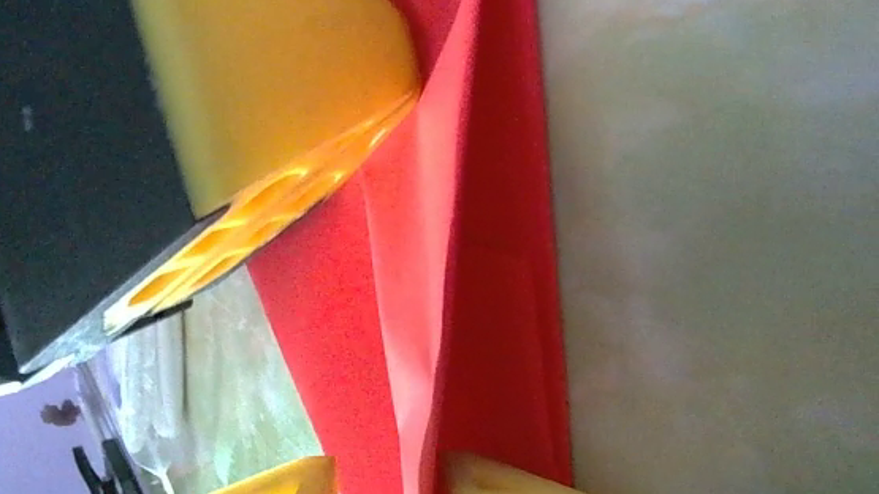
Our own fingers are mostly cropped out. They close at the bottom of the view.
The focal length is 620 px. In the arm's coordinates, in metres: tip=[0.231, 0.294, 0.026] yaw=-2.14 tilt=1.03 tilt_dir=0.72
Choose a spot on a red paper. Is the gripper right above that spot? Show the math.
Red paper: pixel (412, 295)
Going straight down, the gripper lands at: (420, 470)
Gap right in the picture ≈ -0.007 m
Gap up in the picture ≈ 0.026 m
Picture right, in the arm's axes = (cos(yaw), sin(yaw)) = (cos(-2.14), sin(-2.14)) = (-0.539, -0.842)
Picture up, in the arm's axes = (-sin(yaw), cos(yaw)) = (0.842, -0.539)
Move = gap right × picture right + gap up × picture up = -0.007 × (-0.539, -0.842) + 0.026 × (0.842, -0.539) = (0.026, -0.008) m
Goal = tip + move = (0.231, 0.294) + (0.026, -0.008) = (0.257, 0.286) m
Length of the move = √(0.026² + (-0.008)²) = 0.027 m
Lined up (within 0.02 m)? 0.027 ≥ 0.02, so no
